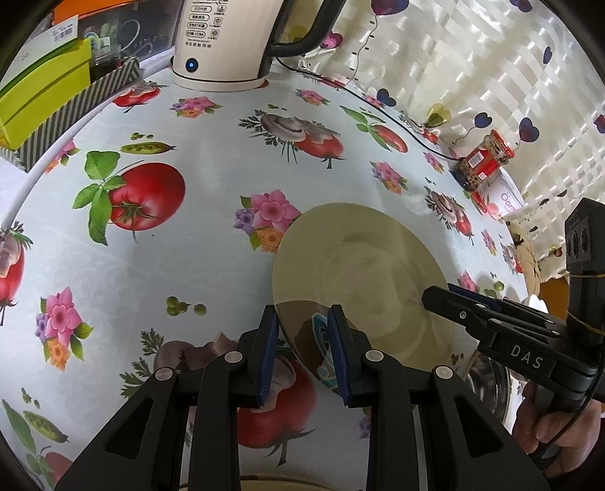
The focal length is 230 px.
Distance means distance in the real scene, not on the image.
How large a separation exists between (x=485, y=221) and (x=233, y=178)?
1.469 feet

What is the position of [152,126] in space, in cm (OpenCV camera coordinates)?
(-15.0, -12.8, 17.4)

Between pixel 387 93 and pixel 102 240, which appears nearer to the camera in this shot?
pixel 102 240

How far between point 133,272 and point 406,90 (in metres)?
0.514

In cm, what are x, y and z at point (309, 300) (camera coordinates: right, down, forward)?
(0.5, 2.6, 12.7)

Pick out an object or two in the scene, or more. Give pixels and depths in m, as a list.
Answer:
- cream plate (363, 264): 0.163 m
- patterned tablecloth (189, 242): 0.144 m

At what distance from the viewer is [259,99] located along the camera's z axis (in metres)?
0.249

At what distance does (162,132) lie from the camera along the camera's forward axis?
6.88 inches

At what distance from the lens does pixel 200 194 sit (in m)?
0.162

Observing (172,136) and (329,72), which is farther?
(329,72)

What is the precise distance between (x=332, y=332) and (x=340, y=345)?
1.4 centimetres

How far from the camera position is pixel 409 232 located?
0.184 metres

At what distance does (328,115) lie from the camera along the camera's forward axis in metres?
0.284

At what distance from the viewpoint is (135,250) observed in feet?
0.416

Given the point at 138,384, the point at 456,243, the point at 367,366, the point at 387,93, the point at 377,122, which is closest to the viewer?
the point at 367,366

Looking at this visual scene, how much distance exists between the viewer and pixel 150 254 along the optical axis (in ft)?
0.428

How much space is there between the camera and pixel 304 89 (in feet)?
1.006

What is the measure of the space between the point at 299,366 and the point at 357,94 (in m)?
0.469
